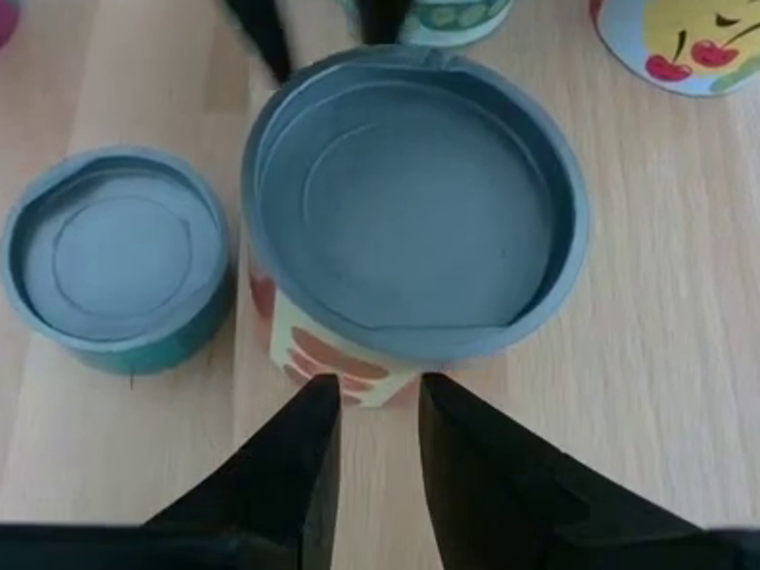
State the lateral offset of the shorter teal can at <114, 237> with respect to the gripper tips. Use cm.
Left 7.2 cm.
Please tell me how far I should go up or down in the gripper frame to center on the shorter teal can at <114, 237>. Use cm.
Up 0.6 cm.
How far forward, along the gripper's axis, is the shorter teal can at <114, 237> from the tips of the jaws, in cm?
Around 8.5 cm.
